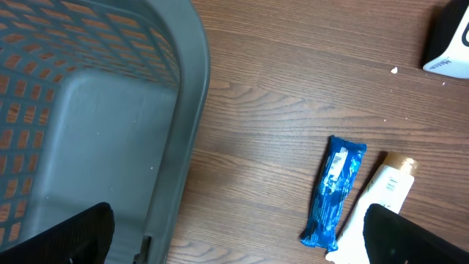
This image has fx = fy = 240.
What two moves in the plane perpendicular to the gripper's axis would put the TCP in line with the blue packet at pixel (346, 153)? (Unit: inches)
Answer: It's 7.1 in right and 5.0 in down in the gripper's frame.
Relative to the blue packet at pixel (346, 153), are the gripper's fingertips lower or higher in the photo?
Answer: The gripper's fingertips are lower in the photo.
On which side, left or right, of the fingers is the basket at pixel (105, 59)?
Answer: Left.
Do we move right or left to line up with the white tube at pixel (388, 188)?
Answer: That's right.
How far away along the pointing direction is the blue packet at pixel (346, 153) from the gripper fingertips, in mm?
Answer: Something like 260 mm.
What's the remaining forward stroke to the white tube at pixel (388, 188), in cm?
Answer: 22.6 cm ahead.
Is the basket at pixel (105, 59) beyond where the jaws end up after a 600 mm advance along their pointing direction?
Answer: No
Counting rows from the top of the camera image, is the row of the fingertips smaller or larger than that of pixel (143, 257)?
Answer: The row number is smaller for the fingertips.
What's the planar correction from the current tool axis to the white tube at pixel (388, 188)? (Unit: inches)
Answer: Aligning the claw with the white tube at pixel (388, 188) in the gripper's frame takes 9.5 in right and 6.7 in down.
